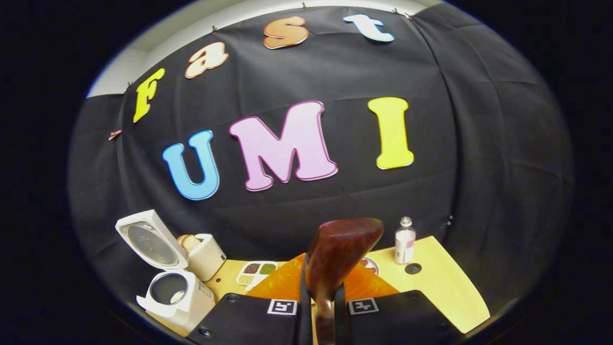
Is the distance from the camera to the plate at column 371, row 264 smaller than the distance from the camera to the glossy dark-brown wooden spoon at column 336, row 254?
no
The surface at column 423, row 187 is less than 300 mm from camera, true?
no
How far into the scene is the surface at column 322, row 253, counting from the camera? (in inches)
It's about 2.6 in away.
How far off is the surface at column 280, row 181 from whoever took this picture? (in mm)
That's 630 mm.
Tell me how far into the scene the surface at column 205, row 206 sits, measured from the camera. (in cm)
Maybe 65.3 cm.
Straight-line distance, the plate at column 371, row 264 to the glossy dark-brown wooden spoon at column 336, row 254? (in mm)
Somewhere around 522 mm.
